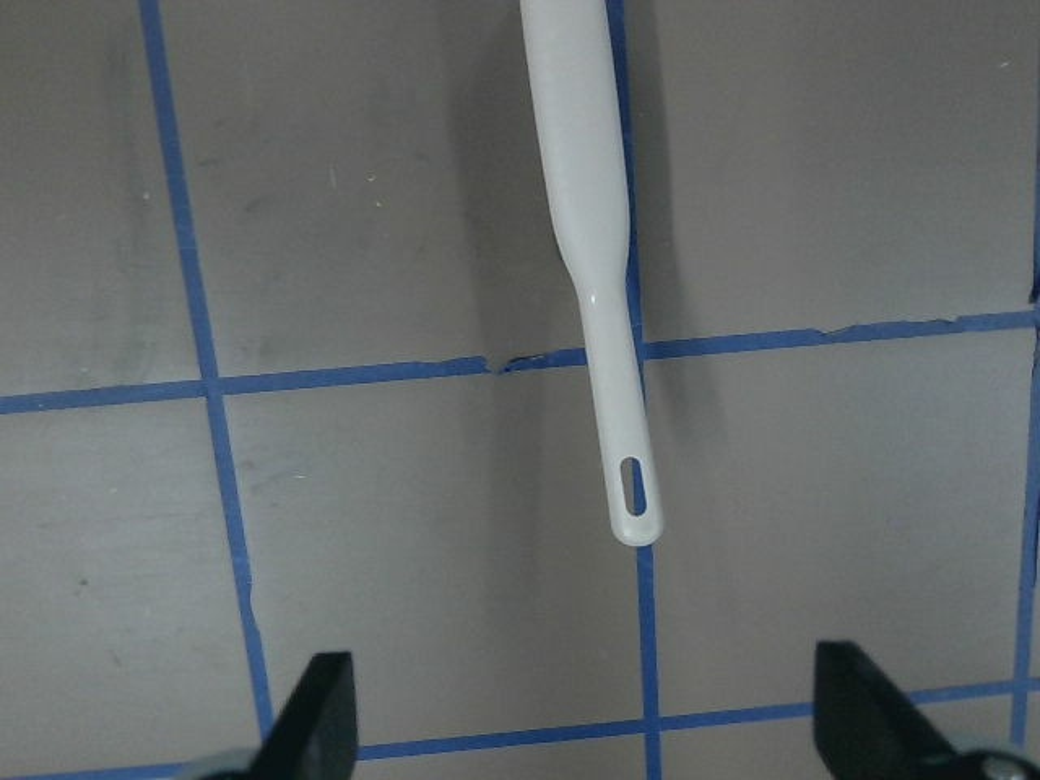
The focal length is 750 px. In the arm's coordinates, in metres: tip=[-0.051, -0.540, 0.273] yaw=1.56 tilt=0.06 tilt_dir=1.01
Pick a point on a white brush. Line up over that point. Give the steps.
White brush: pixel (564, 31)
Spot straight below the gripper: (523, 429)
Error right in the picture: about 0.021 m
Error up in the picture: about 0.195 m
Picture right, in the arm's axes = (cos(yaw), sin(yaw)) = (cos(1.56), sin(1.56)) = (0.011, 1.000)
Picture up, in the arm's axes = (-sin(yaw), cos(yaw)) = (-1.000, 0.011)
Move = error right * picture right + error up * picture up = 0.021 * (0.011, 1.000) + 0.195 * (-1.000, 0.011) = (-0.195, 0.023) m
New position = tip + move = (-0.051, -0.540) + (-0.195, 0.023) = (-0.246, -0.517) m
Distance to move = sqrt((-0.195)^2 + 0.023^2) = 0.196 m
Lined up to begin with (within 0.02 m)? 0.196 >= 0.02, so no
